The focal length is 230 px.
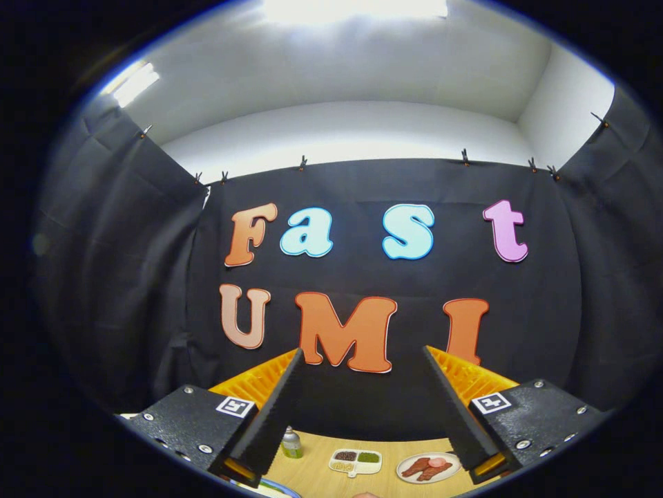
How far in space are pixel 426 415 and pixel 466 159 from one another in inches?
52.64

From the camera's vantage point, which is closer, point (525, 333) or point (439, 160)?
point (525, 333)

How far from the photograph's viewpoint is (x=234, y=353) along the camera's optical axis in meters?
0.868

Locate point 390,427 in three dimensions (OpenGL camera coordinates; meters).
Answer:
(0.178, -0.729, -0.544)

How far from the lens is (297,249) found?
90.5cm

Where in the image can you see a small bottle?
[291, 444]

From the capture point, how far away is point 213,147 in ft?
7.760

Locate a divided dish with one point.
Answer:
[356,462]

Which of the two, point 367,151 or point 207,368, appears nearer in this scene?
point 207,368

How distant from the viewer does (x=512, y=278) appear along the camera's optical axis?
0.633 m

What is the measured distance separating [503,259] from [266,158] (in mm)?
2224

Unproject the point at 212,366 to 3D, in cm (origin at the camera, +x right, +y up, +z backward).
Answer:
(-65.4, -68.2, -91.3)

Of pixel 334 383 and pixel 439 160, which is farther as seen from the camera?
pixel 439 160

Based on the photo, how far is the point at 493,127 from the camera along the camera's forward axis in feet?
6.451

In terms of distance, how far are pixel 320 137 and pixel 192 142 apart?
2115mm

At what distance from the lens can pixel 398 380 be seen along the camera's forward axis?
24.10 inches

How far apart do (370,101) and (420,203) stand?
242.0 cm

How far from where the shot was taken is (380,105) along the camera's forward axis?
2.237 meters

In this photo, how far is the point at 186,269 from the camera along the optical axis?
1.073 metres
